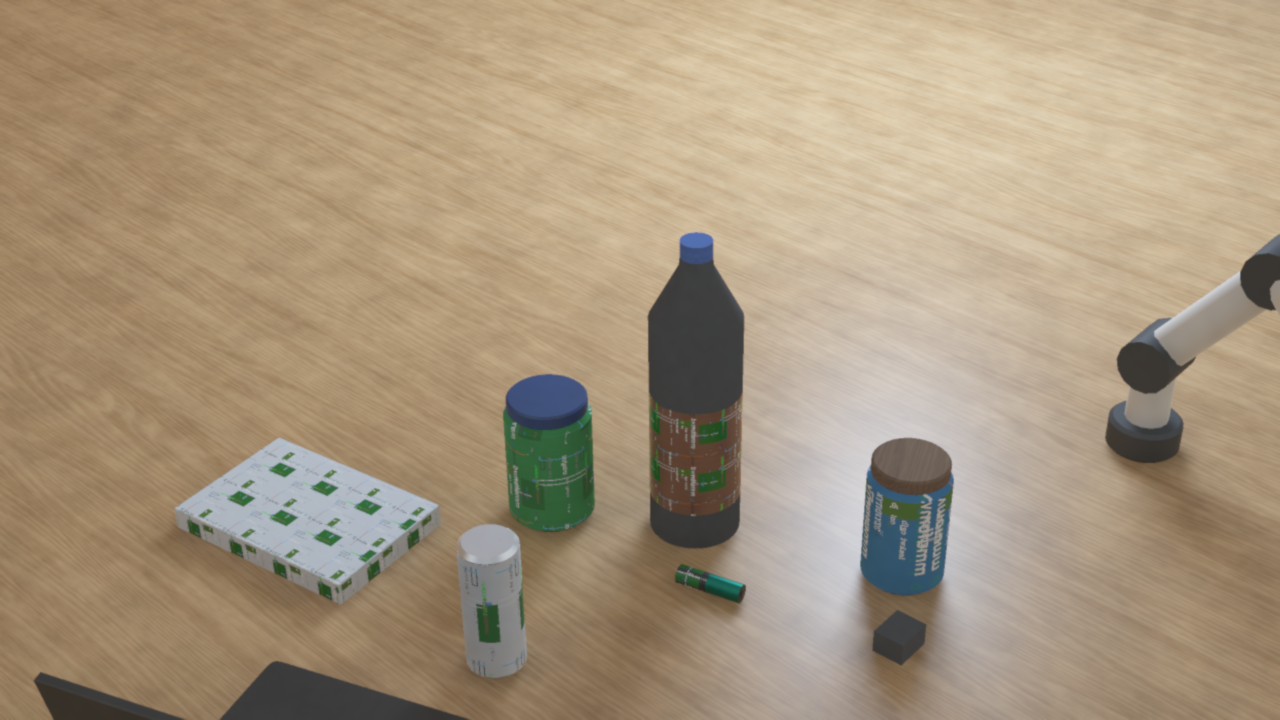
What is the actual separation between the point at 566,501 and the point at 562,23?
4.533 ft

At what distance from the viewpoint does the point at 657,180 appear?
7.520 feet

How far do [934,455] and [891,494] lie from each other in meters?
0.057

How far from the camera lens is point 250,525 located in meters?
1.610

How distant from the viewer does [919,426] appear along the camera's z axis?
1780mm

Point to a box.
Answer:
(309,519)

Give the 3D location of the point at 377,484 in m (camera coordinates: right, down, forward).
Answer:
(-0.260, 0.123, 1.663)

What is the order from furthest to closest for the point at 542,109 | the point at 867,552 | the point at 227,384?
the point at 542,109 → the point at 227,384 → the point at 867,552

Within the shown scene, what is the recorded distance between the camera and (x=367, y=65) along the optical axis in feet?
8.716

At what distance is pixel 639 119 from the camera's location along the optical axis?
246.6 cm

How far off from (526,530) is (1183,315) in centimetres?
67.5

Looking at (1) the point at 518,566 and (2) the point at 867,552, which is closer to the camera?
(1) the point at 518,566

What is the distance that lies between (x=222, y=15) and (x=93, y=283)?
36.59 inches

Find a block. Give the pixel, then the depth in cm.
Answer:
(899, 637), 146.5 cm

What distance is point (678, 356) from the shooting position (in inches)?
58.99

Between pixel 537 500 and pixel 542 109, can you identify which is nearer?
pixel 537 500

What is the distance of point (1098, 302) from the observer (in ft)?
6.551

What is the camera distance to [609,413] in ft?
5.935

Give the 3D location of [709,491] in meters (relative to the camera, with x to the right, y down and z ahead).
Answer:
(0.065, 0.123, 1.575)
